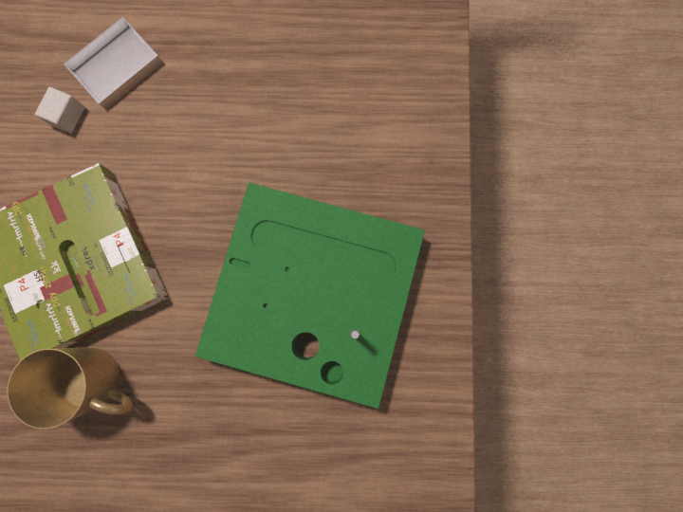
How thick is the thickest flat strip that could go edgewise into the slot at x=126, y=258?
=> 0.7 cm.
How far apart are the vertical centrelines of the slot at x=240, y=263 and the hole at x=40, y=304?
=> 23.0 cm.
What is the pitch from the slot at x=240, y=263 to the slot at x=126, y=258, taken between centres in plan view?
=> 13.2 cm.
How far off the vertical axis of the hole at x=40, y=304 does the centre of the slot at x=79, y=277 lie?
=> 5.2 cm.
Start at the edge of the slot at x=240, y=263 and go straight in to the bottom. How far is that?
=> 0.5 cm.
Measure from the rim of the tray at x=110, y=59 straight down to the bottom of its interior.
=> 1.7 cm.
